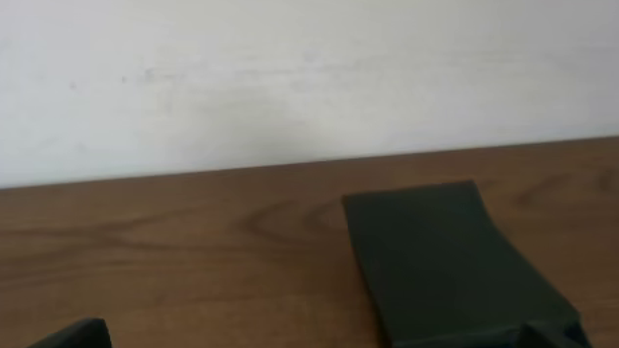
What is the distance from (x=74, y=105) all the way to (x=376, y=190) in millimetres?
438

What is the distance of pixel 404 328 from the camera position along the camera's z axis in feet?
1.438

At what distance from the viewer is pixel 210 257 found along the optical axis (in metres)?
0.571

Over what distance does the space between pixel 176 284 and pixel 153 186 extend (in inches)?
6.65

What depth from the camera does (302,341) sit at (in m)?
0.503

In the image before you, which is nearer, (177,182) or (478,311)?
(478,311)

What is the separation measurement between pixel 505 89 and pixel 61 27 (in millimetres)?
603

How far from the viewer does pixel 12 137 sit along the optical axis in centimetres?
61.7

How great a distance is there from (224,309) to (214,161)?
0.246 m

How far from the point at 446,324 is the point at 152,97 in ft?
1.530

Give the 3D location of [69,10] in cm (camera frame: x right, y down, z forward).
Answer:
(-28.2, -19.2, 51.2)

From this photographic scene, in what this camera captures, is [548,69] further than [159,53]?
Yes

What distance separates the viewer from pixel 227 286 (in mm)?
545

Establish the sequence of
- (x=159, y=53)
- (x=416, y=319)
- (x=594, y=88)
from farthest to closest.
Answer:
(x=594, y=88)
(x=159, y=53)
(x=416, y=319)

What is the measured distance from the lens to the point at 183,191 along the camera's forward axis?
2.102 ft

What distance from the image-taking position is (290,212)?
61.7 cm

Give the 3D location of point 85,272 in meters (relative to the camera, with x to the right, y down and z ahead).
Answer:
(-0.290, 0.127, 0.556)

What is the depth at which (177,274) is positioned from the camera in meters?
0.555

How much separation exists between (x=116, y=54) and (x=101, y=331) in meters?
0.535

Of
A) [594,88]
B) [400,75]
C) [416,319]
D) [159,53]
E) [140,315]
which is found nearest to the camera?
[416,319]

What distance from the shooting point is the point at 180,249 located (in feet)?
1.901

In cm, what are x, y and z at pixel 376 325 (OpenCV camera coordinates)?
(8.0, 18.2, 51.5)

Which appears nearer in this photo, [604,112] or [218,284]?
[218,284]
